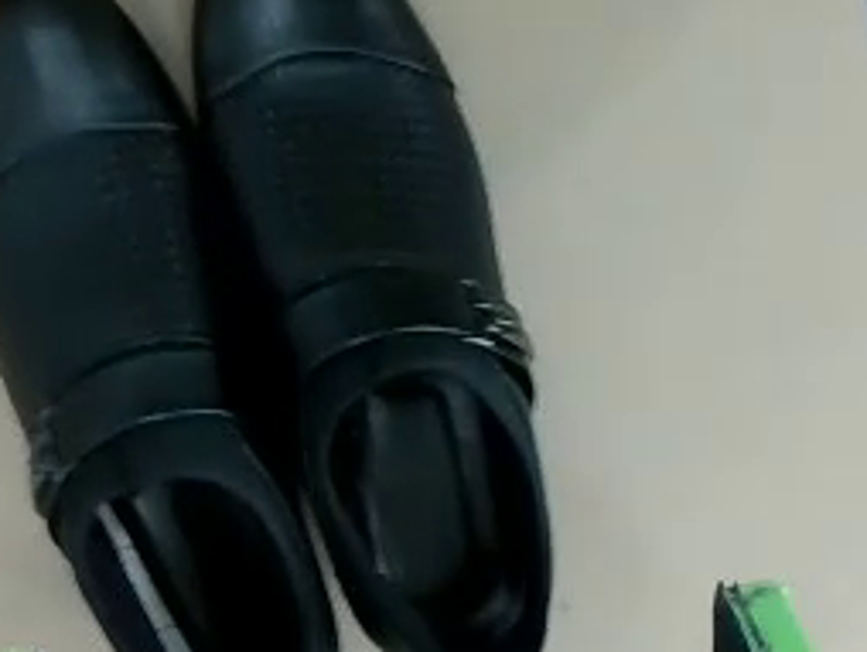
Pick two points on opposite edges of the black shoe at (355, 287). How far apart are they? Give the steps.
Real size ≈ 6.6 cm
Endpoints: (280, 309), (493, 249)
Apparent size = √((493 − 280)² + (309 − 249)²) = 221 px
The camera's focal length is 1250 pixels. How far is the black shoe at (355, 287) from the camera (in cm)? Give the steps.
Distance = focal length × real size ÷ apparent size = 1250 × 6.6 ÷ 221 = 37.3 cm
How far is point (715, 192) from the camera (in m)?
0.420
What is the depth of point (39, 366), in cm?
36.6
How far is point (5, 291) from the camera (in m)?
0.378
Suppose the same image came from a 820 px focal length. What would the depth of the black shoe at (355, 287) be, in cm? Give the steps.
Distance = focal length × real size ÷ apparent size = 820 × 6.6 ÷ 221 = 24.5 cm
